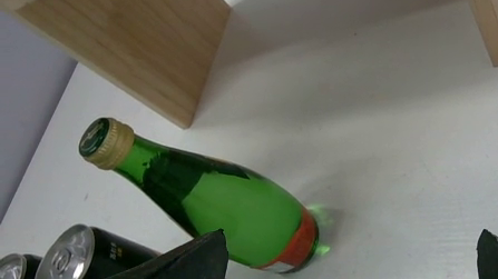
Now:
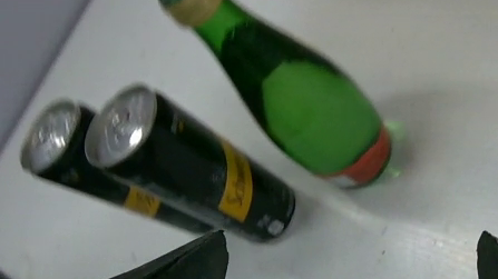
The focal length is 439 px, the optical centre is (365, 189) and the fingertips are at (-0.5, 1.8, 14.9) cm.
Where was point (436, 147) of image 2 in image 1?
[354, 217]
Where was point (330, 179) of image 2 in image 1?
[267, 268]
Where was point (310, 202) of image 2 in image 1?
out of view
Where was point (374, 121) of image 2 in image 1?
[296, 208]
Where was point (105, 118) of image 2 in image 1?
[49, 261]
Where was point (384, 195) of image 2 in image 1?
[319, 270]
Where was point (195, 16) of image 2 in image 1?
[113, 158]
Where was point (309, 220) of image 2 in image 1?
out of view
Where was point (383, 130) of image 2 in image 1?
[306, 214]
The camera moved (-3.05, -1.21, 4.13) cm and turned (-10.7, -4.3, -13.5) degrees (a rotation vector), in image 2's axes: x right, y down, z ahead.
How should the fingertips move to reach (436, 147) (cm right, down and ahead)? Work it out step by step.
Same point in image 1: (354, 217)
Lens distortion: small
Corrected for the turn = (354, 217) rotated by (10.7, 4.3, 13.5) degrees = (390, 136)
Disparity in x = 390 - 436 = -46 px
Pixels from centre = 390 - 365 = 25 px
Depth = (focal length * move right - pixels from centre * move ahead) / disparity = (439 * (-3.05) - 25 * 4.13) / (-46) = (-1338.95 - 103.25) / (-46) = -1442.2 / (-46) = 31.4 cm
Right of the camera = (x - centre x) * depth / focal length = (436 - 365) * 31.4 / 439 = 5.1 cm
Down from the camera = (y - centre y) * depth / focal length = (147 - 189) * 31.4 / 439 = -3.0 cm
Offset = (right, down, depth) - fingertips = (5.1, -3.0, 31.4) - (-0.5, 1.8, 14.9) = (5.6, -4.8, 16.5) cm
Between the fingers? no
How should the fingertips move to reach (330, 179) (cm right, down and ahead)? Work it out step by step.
Same point in image 1: (267, 268)
Lens distortion: small
Corrected for the turn = (267, 268) rotated by (10.7, 4.3, 13.5) degrees = (296, 165)
Disparity in x = 296 - 330 = -34 px
Pixels from centre = 296 - 365 = -69 px
Depth = (focal length * move right - pixels from centre * move ahead) / disparity = (439 * (-3.05) - (-69) * 4.13) / (-34) = (-1338.95 - (-284.97)) / (-34) = -1053.98 / (-34) = 31.0 cm
Right of the camera = (x - centre x) * depth / focal length = (330 - 365) * 31.0 / 439 = -2.5 cm
Down from the camera = (y - centre y) * depth / focal length = (179 - 189) * 31.0 / 439 = -0.7 cm
Offset = (right, down, depth) - fingertips = (-2.5, -0.7, 31.0) - (-0.5, 1.8, 14.9) = (-2.0, -2.5, 16.1) cm
Between the fingers? no
